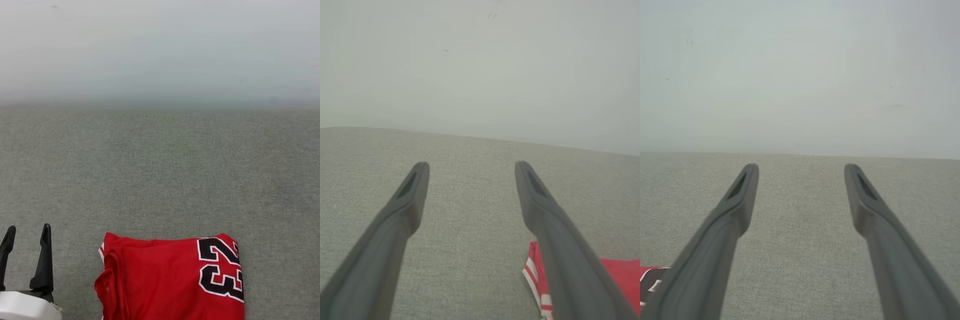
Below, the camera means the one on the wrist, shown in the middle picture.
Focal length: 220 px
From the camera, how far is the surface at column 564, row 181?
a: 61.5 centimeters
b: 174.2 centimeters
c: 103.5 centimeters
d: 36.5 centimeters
d: 36.5 centimeters
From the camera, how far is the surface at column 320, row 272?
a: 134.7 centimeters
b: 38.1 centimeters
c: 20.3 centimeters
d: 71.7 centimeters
c: 20.3 centimeters
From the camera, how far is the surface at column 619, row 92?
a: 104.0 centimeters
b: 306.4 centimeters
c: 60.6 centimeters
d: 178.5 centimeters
c: 60.6 centimeters
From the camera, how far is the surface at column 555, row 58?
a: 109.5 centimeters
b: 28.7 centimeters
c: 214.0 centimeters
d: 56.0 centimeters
d: 56.0 centimeters
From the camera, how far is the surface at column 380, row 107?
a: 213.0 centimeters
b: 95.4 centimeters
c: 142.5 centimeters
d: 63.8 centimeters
d: 63.8 centimeters
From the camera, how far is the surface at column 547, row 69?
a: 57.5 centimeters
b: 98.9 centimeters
a: 57.5 centimeters
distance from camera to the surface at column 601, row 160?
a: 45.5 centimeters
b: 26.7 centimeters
a: 45.5 centimeters
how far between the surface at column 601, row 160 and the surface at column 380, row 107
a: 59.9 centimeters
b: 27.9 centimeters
a: 59.9 centimeters
